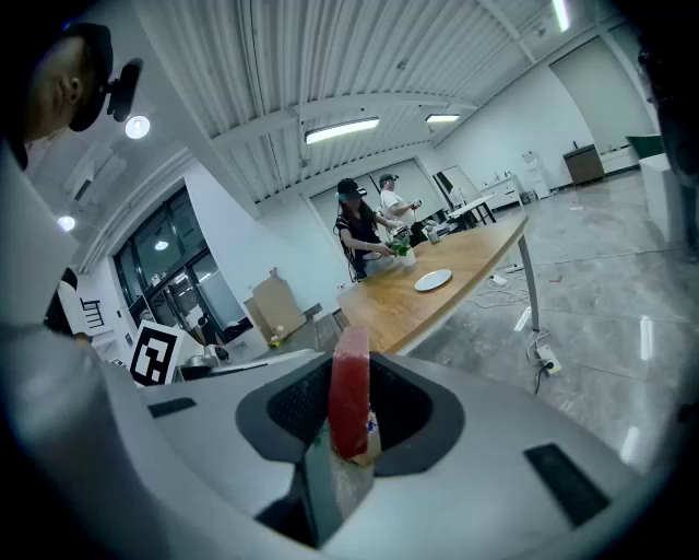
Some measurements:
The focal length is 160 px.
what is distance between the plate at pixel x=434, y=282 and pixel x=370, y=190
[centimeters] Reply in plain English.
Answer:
Going straight from the plate at pixel x=434, y=282 to pixel x=370, y=190 covers 384.5 centimeters.
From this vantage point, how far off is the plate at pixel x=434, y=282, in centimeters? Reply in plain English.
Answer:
The distance between the lens and the plate at pixel x=434, y=282 is 60.4 centimeters.
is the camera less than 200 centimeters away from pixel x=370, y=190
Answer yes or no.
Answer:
no
